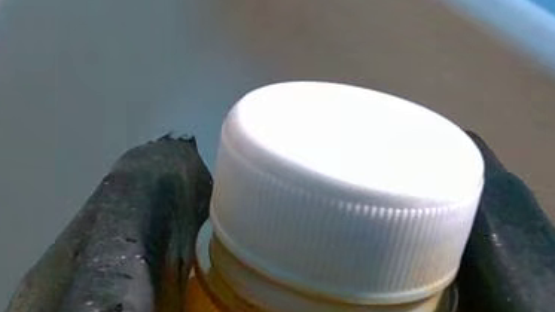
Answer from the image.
the white cap width estimate:
2.8 cm.
